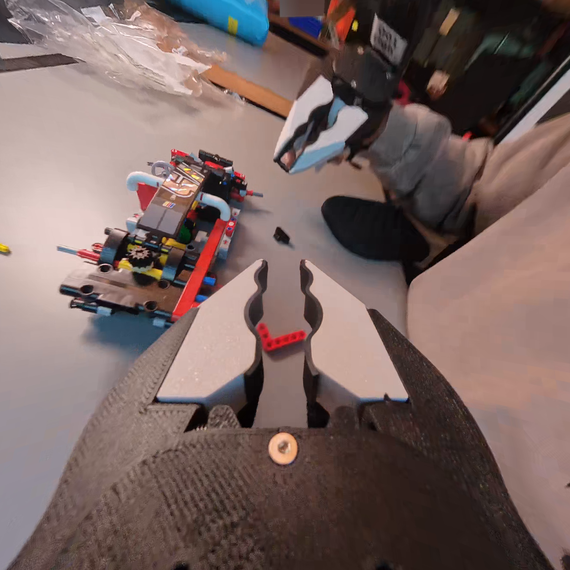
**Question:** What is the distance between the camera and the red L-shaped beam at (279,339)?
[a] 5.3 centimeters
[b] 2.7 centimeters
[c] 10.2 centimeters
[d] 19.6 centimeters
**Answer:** d

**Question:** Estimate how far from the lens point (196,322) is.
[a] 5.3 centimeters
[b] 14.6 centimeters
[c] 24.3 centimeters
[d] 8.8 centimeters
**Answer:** d

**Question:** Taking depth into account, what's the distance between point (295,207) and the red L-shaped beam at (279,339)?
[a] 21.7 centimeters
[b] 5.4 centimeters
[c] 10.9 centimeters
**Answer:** a

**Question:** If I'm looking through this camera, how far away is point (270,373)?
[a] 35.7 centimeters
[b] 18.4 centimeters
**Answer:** b

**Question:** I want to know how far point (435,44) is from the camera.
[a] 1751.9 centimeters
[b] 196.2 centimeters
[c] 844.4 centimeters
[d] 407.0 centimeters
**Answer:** d

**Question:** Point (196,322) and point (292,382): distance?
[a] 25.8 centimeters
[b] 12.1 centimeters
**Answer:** b

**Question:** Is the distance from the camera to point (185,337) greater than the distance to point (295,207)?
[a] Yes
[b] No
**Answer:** b

